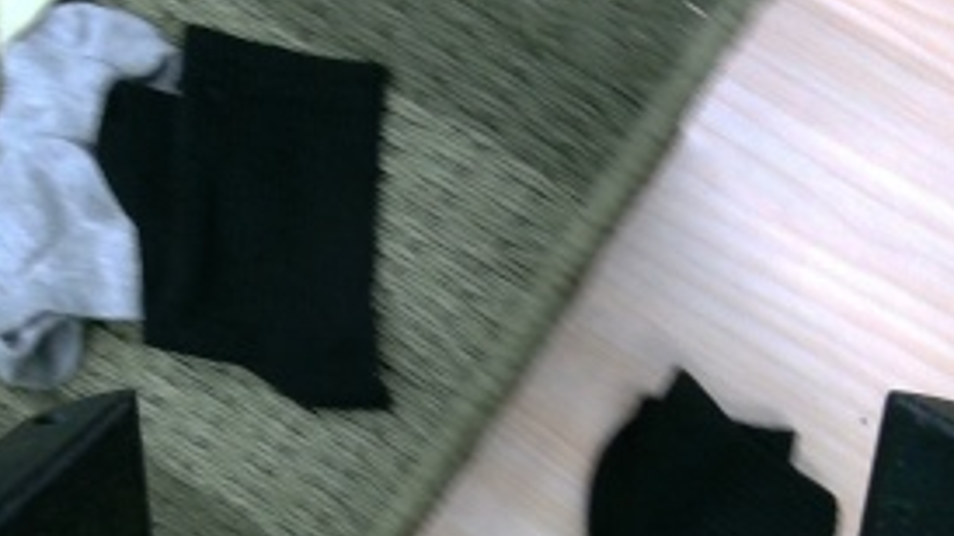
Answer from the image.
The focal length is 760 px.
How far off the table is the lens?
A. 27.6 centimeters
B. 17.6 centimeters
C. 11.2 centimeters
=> A
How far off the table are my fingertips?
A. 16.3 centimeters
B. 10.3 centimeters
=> A
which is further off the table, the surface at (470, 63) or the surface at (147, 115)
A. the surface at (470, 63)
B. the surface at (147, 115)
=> B
